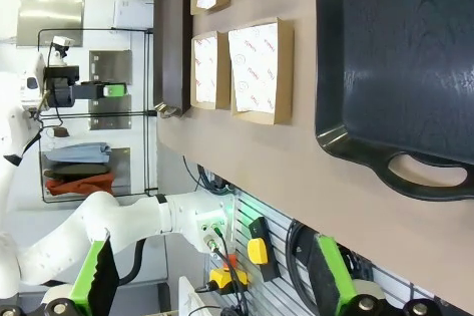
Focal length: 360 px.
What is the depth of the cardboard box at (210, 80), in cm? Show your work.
Physical size ~ 14.6 cm
Edge pixels: (210, 33), (210, 108)
Apparent size = 108 - 33 = 75 px
Distance = focal length * physical size / apparent size = 360 * 14.6 / 75 = 70.1 cm
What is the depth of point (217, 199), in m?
1.02
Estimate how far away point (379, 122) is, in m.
0.33
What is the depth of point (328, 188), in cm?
41.6
